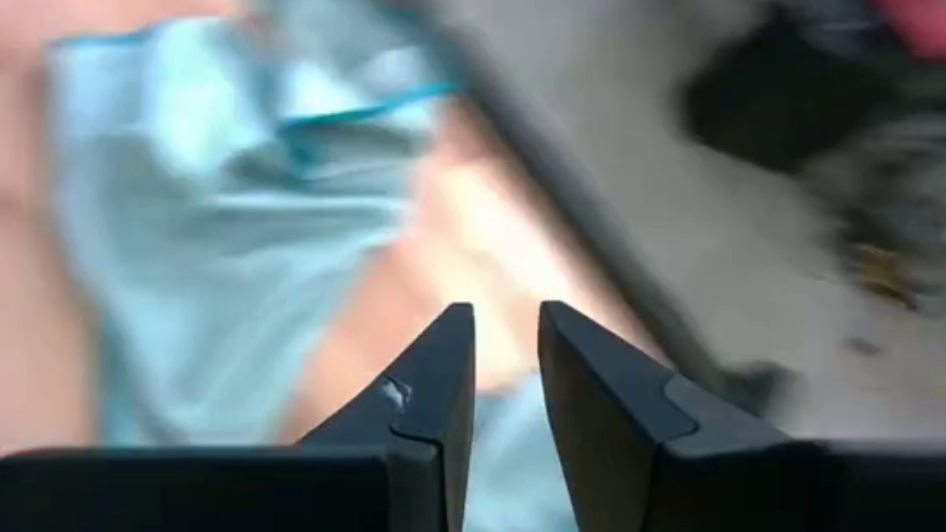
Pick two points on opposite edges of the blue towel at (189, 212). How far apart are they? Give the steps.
Physical span ≈ 16.7 cm
Edge pixels: (62, 223), (408, 195)
Span in the image = √((408 - 62)² + (223 - 195)²) = 347 px
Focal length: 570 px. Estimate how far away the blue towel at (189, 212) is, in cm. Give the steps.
Depth = focal length × physical span / span in the image = 570 × 16.7 / 347 = 27.4 cm
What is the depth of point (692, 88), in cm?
232.2
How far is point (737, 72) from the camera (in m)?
2.122
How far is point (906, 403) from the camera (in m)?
2.243
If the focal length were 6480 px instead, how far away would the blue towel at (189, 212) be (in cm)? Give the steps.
Depth = focal length × physical span / span in the image = 6480 × 16.7 / 347 = 311.9 cm
